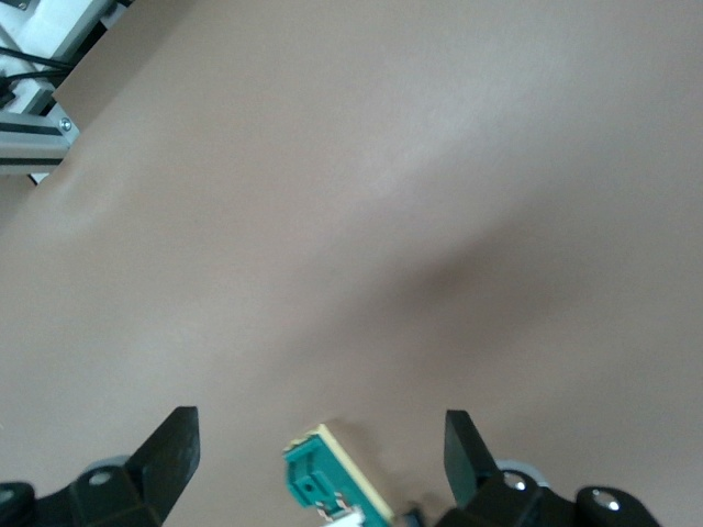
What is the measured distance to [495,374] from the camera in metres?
0.365

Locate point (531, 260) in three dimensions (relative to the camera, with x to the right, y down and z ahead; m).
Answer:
(0.141, -0.004, 0.338)

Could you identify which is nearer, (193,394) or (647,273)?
(647,273)

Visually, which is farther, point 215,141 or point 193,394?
point 193,394

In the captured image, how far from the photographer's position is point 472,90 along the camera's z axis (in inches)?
12.62

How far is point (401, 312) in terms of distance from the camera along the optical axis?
372 millimetres

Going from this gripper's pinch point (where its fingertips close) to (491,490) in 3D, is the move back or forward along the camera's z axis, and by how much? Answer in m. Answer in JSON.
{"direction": "back", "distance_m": 0.061}

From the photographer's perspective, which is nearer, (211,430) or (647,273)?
(647,273)

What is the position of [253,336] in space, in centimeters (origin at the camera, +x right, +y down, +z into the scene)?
(-9.8, 6.9, 41.1)

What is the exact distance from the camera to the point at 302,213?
1.223 feet

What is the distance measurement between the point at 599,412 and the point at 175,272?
0.402 meters

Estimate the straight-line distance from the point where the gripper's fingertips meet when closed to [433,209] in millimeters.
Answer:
224

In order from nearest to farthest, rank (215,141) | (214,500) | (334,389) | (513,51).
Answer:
(513,51) < (215,141) < (334,389) < (214,500)

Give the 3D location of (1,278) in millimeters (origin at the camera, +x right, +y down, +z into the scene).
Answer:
(-391, 14, 466)

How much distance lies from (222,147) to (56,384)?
0.347 metres

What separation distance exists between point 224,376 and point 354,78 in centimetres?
30.6

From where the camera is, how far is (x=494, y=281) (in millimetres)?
348

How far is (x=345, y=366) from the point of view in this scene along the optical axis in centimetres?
39.6

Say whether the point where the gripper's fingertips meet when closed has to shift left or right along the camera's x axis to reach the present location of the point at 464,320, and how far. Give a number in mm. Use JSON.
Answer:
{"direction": "right", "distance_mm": 104}

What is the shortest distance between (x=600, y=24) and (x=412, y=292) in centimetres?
23.8

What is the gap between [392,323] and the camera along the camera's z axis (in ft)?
1.235

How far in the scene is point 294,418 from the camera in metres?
0.422

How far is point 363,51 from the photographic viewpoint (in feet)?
1.090

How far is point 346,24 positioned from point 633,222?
0.266 meters

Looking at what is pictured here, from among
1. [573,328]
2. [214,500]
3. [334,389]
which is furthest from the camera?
[214,500]

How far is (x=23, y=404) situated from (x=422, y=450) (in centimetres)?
47.0

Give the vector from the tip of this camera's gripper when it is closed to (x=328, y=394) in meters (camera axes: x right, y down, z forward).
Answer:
(-0.013, 0.064, 0.243)
